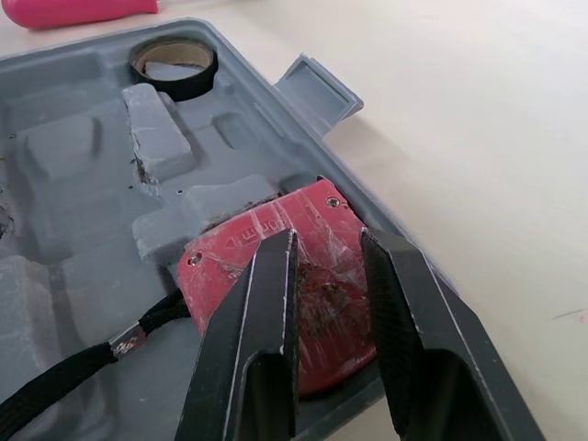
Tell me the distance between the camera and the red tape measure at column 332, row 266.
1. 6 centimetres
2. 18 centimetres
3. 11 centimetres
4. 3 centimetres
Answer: 3. 11 centimetres
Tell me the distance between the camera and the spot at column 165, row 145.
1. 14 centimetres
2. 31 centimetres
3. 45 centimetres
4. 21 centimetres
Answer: 1. 14 centimetres
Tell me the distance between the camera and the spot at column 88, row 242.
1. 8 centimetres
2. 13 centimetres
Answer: 2. 13 centimetres
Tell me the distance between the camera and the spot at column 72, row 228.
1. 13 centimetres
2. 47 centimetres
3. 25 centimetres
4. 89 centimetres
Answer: 1. 13 centimetres
